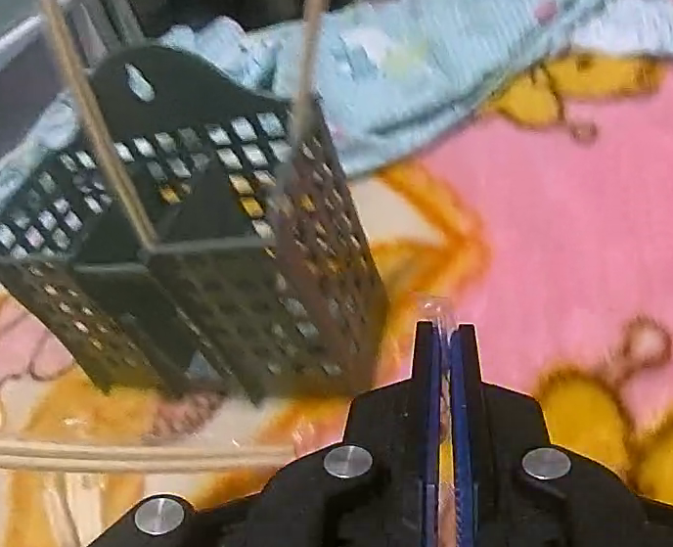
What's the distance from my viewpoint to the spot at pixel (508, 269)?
30.2 cm.
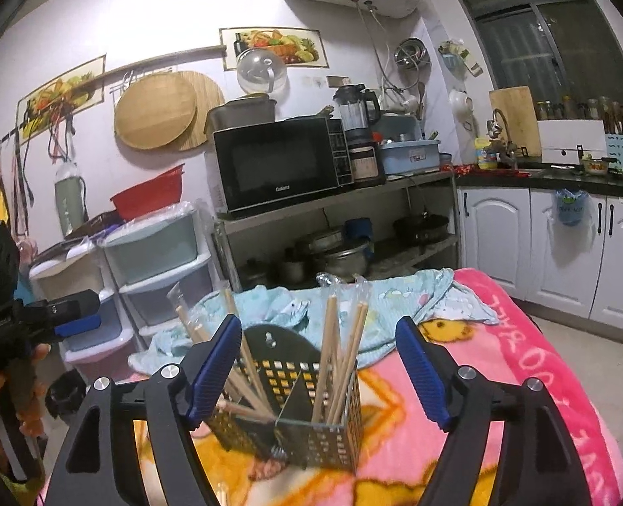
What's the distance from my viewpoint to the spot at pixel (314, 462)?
21.4 cm.
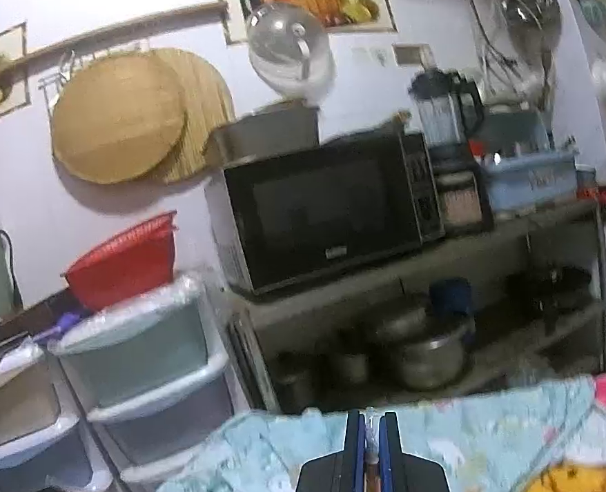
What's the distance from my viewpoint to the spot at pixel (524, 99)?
127.2 cm.
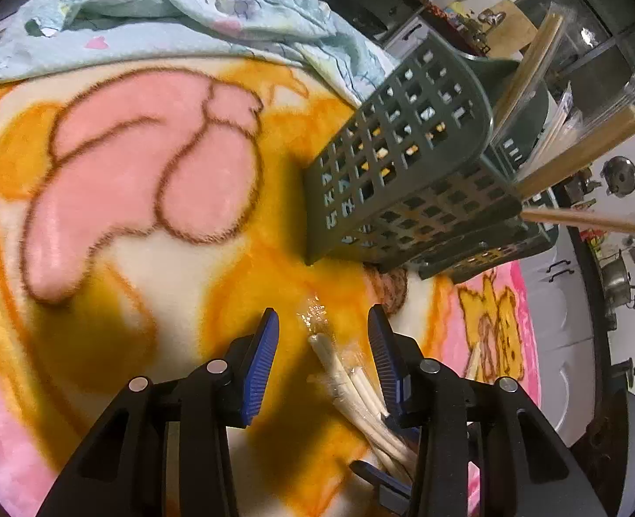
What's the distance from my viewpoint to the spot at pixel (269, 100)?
18.4 cm.
